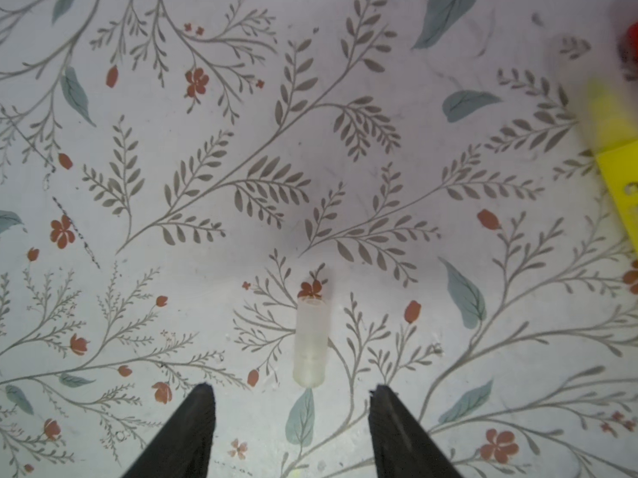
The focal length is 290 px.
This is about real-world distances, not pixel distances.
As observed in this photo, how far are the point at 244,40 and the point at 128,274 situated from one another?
12.7 centimetres

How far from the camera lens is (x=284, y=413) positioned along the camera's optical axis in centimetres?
14.5

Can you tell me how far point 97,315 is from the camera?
0.148m

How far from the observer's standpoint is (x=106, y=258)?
14.6cm

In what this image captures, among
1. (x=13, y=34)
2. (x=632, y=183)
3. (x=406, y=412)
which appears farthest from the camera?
(x=13, y=34)

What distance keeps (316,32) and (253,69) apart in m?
0.033

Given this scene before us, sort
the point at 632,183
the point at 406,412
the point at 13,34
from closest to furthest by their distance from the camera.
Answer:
the point at 406,412, the point at 632,183, the point at 13,34

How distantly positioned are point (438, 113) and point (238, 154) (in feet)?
0.307

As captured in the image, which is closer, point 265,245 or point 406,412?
point 406,412

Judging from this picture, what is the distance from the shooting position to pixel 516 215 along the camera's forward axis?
13.3 centimetres

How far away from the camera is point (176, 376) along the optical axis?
0.484 feet

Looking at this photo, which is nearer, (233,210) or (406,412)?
(406,412)

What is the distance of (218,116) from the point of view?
138 millimetres

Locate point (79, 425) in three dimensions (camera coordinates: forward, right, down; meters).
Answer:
(0.153, -0.139, 0.101)

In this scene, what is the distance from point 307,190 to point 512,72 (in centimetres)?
9.9

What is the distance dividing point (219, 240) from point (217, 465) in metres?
0.113

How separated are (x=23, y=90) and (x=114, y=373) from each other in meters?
0.156

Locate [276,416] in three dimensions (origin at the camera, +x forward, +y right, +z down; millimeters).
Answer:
(145, -23, 85)

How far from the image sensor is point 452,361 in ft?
0.454

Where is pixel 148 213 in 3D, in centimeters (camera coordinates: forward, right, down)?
(14.3, -9.1, -1.2)

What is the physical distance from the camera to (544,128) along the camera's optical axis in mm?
130

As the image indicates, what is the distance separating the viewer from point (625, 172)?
121 millimetres
